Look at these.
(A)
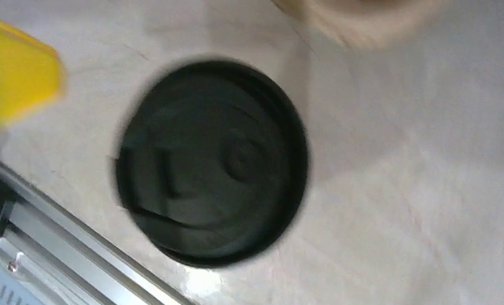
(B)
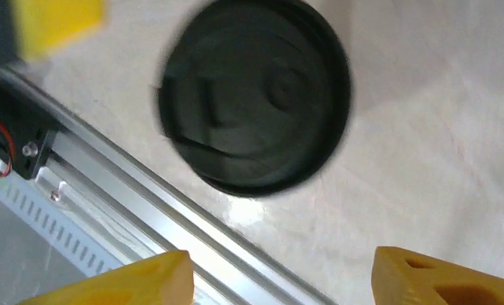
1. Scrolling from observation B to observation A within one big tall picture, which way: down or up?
up
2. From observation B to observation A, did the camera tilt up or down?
up
